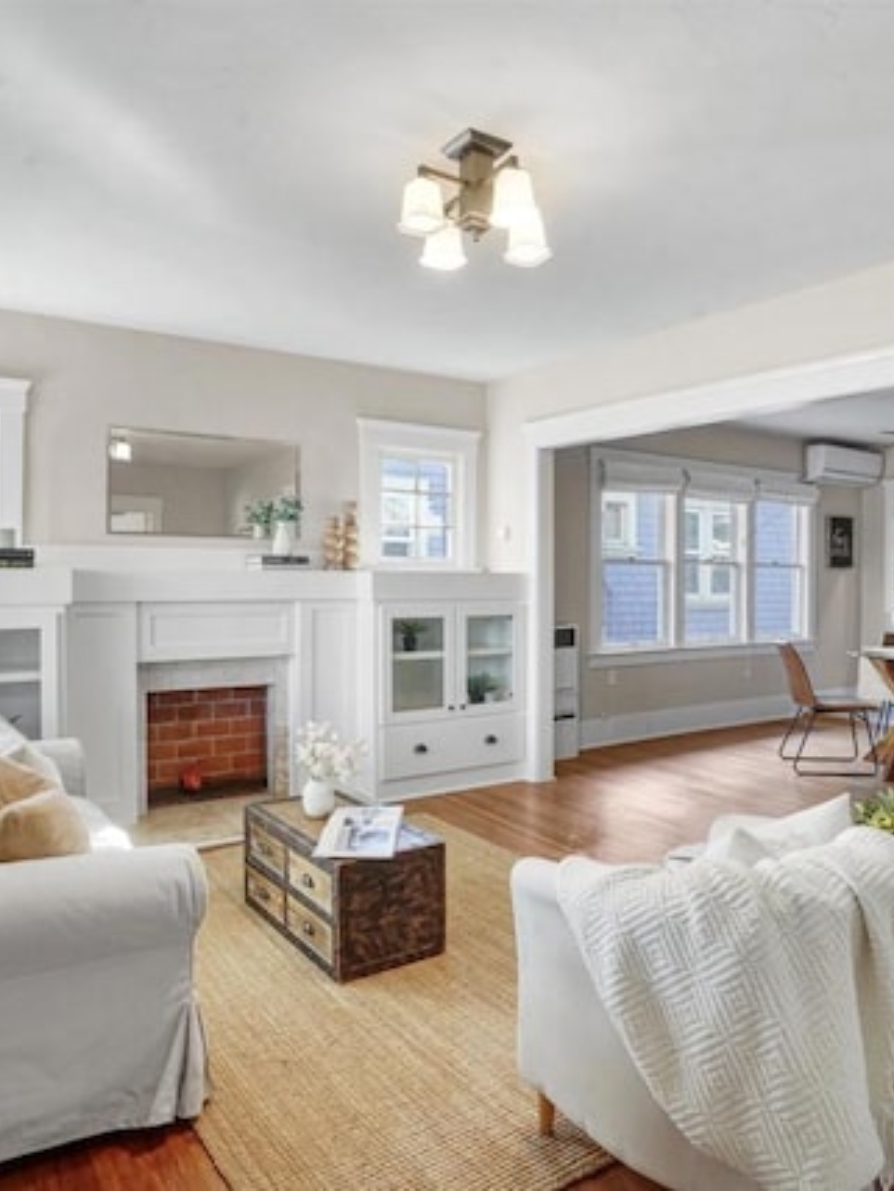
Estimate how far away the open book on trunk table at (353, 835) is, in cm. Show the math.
Endpoints: (319, 834), (400, 833)
Real span: about 26.6 cm
Span in pixels = sqrt((400 - 319)^2 + (834 - 833)^2) = 81 px
Focal length: about 860 px
Depth = focal length * real span / span in pixels = 860 * 26.6 / 81 = 282.4 cm
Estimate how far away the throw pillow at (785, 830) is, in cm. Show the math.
Endpoints: (701, 847), (853, 818)
Real span: about 34.1 cm
Span in pixels = sqrt((853 - 701)^2 + (847 - 818)^2) = 155 px
Depth = focal length * real span / span in pixels = 860 * 34.1 / 155 = 189.2 cm
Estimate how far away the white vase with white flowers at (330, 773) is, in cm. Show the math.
Endpoints: (325, 722), (325, 818)
Real span: about 35.9 cm
Span in pixels = 818 - 722 = 96 px
Depth = focal length * real span / span in pixels = 860 * 35.9 / 96 = 321.6 cm
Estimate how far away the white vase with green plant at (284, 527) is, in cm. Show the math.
Endpoints: (290, 490), (278, 555)
Real span: about 36.5 cm
Span in pixels = sqrt((290 - 278)^2 + (555 - 490)^2) = 66 px
Depth = focal length * real span / span in pixels = 860 * 36.5 / 66 = 475.6 cm
